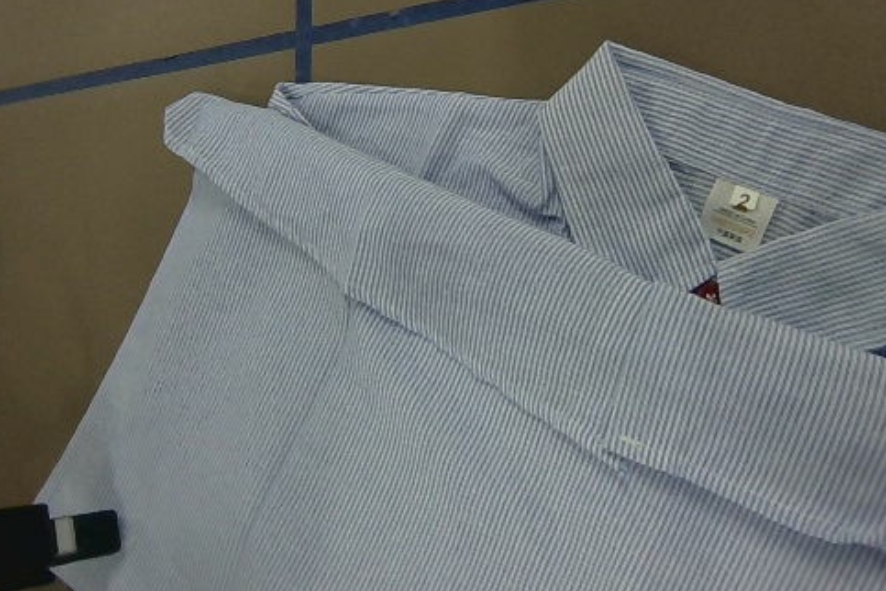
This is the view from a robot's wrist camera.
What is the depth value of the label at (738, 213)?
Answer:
That's 0.330 meters.
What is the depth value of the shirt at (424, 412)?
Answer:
That's 0.377 meters.
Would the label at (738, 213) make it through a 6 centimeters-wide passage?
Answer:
yes
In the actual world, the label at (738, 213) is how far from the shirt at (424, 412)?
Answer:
Just about 0.160 meters.
